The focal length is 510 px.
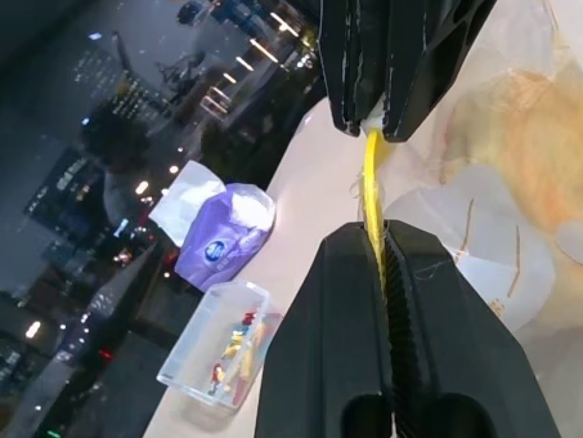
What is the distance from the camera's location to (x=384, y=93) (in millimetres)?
93

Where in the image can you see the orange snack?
(556, 182)

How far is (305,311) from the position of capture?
0.071m

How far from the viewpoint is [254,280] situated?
0.542 metres

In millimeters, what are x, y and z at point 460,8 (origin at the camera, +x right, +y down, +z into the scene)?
(30, -38, 88)

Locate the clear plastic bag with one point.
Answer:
(530,209)

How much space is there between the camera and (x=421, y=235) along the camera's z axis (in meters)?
0.086

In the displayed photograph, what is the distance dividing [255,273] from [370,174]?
46.5 centimetres

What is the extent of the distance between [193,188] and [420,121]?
20.84 inches

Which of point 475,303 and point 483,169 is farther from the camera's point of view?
point 483,169

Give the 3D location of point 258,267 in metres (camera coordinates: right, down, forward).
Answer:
(-0.035, 0.052, 0.554)

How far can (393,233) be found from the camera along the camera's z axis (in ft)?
0.285

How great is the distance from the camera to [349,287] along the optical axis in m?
0.073

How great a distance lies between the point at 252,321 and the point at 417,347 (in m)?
0.394

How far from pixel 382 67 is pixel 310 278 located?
42mm

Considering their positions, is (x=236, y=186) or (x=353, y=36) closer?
(x=353, y=36)

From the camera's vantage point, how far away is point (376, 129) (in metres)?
0.106

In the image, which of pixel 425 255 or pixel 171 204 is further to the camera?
pixel 171 204

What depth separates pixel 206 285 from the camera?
603mm
